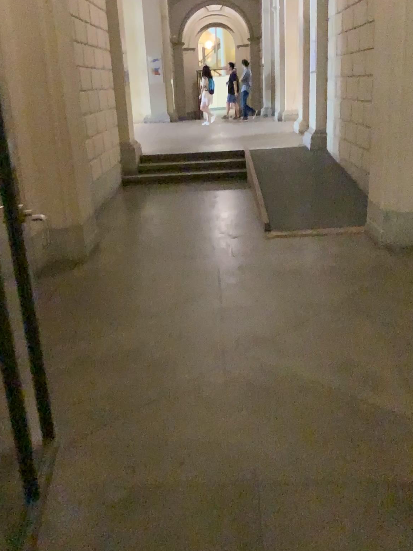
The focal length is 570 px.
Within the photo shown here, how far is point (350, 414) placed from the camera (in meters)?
2.58

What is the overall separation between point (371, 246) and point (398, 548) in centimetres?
342

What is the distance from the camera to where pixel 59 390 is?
9.59 feet

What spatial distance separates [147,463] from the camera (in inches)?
91.3

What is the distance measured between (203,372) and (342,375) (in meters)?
0.73

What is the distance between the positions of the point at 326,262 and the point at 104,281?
1.80 metres

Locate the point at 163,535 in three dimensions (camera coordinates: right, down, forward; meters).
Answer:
(-0.15, 0.89, 1.95)

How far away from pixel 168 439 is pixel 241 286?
1.94 metres

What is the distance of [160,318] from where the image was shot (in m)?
3.80

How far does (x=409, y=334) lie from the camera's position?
10.9 feet

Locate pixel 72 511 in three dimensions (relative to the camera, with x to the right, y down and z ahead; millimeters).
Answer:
(-491, 864, 2094)

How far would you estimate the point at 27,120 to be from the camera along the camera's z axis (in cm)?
471

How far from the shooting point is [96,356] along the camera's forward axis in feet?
10.9

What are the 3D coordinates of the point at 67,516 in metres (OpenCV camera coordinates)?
(-0.50, 0.87, 2.07)

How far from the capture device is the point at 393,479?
7.09ft

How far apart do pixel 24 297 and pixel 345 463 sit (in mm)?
1397

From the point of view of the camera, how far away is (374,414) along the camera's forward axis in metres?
2.57

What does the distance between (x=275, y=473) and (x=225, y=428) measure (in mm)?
379
